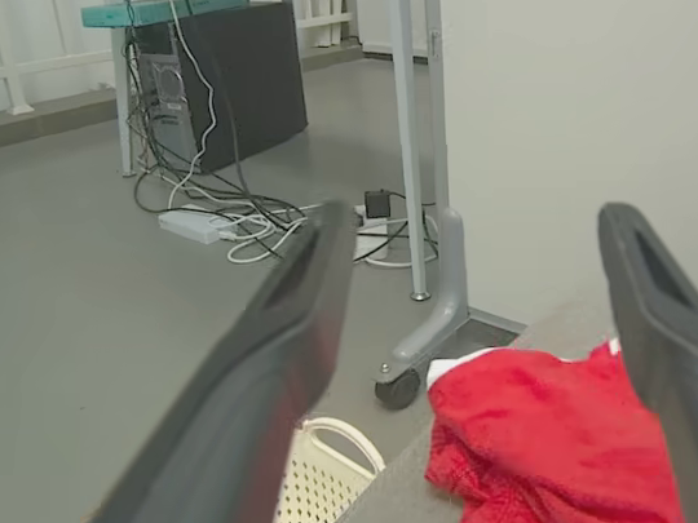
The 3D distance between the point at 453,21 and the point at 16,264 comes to 50.6 inches.
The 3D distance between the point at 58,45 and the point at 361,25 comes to 58.7 inches.
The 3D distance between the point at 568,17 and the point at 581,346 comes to 17.7 inches.
